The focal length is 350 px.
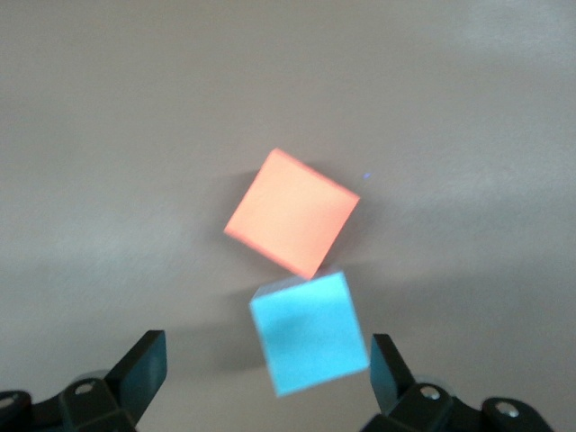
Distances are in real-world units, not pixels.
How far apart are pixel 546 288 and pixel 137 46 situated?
380 mm

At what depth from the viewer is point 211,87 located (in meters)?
0.28

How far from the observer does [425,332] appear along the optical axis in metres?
0.27

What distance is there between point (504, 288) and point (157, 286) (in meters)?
0.27

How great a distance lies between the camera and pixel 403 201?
27.5 centimetres

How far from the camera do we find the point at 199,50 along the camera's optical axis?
0.28 meters

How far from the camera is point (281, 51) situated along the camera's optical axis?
11.04 inches

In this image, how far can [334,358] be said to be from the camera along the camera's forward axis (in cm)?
21.7

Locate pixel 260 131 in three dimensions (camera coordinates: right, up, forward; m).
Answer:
(-0.024, 0.070, 0.278)

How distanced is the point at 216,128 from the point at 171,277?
0.12m

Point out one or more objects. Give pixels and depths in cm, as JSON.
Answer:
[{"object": "small light blue cube", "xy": [310, 330], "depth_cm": 21.8}]

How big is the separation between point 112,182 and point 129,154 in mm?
26

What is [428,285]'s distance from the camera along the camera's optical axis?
27.3 centimetres

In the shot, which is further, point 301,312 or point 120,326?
point 120,326

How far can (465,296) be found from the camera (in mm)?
272

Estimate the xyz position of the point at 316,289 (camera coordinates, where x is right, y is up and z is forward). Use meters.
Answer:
(0.016, -0.043, 0.218)

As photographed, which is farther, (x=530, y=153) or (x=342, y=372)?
(x=530, y=153)

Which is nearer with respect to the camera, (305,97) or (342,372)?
(342,372)
